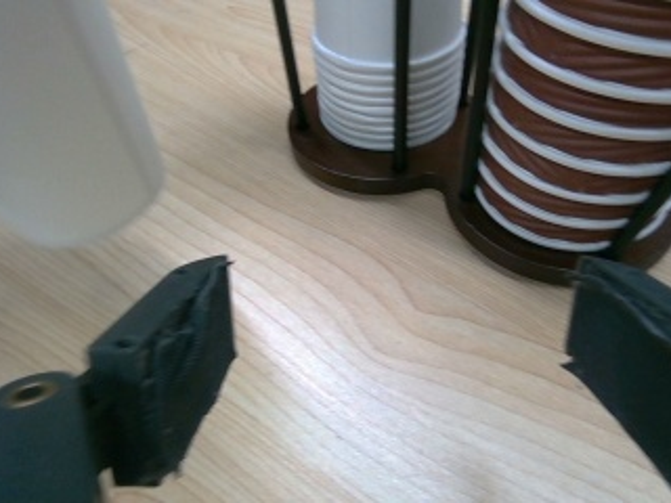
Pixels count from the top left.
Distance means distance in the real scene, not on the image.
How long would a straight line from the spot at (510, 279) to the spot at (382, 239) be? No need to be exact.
about 60 mm
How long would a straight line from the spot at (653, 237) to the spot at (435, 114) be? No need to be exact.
about 112 mm
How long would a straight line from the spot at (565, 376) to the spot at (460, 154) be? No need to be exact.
about 117 mm
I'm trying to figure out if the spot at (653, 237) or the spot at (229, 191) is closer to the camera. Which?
the spot at (653, 237)
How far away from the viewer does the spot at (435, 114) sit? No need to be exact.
about 223 mm
